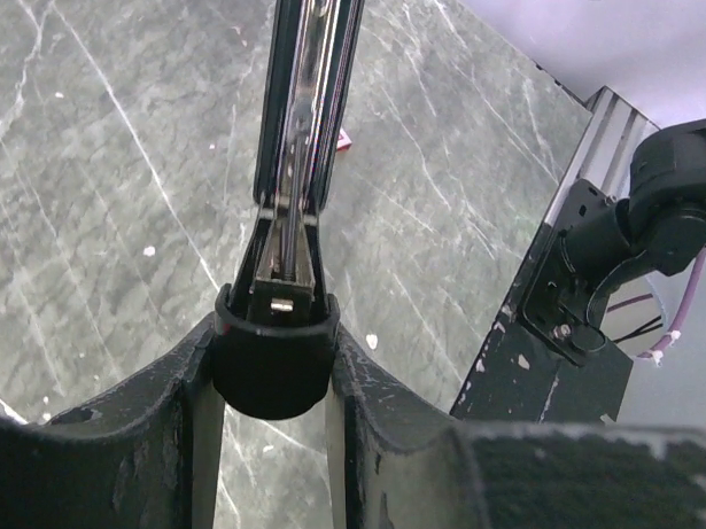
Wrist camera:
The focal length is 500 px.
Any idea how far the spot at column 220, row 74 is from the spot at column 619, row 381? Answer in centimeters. about 40.9 centimeters
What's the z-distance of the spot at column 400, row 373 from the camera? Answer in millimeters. about 344 millimeters
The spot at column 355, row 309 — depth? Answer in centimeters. about 35.0 centimeters
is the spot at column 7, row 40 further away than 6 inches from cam yes
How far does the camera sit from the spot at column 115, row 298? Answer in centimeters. about 28.0 centimeters
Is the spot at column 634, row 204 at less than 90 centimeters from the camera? yes
